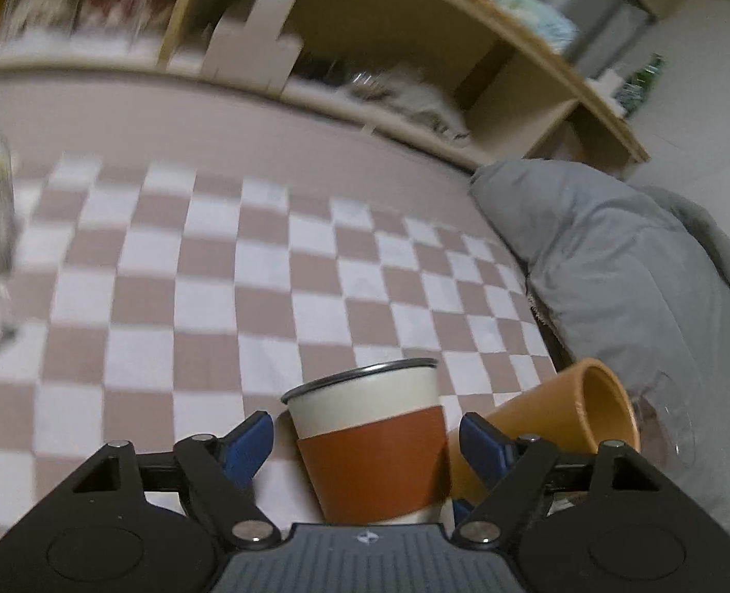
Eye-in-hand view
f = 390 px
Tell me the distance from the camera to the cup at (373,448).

That's 15.1 centimetres.

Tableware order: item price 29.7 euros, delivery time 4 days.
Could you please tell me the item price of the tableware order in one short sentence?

The item price is 29.7 euros.

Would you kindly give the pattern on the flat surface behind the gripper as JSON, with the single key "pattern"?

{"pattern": "checked"}

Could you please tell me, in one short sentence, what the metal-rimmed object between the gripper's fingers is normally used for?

It is normally used for holding drinks.

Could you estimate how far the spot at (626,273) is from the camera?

The spot at (626,273) sits about 47.7 centimetres away.

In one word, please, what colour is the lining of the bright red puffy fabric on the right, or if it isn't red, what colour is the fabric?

Grey

